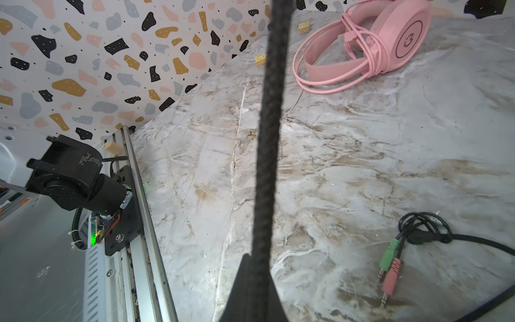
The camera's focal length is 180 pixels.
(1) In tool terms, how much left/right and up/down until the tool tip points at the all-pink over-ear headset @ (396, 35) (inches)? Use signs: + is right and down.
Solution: (+8.9, -4.8)
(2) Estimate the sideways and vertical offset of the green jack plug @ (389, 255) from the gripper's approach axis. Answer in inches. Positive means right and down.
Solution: (+5.8, +3.4)
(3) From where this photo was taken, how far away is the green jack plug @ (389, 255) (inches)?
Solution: 7.6
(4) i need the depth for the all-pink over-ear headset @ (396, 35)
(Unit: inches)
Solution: 11.1
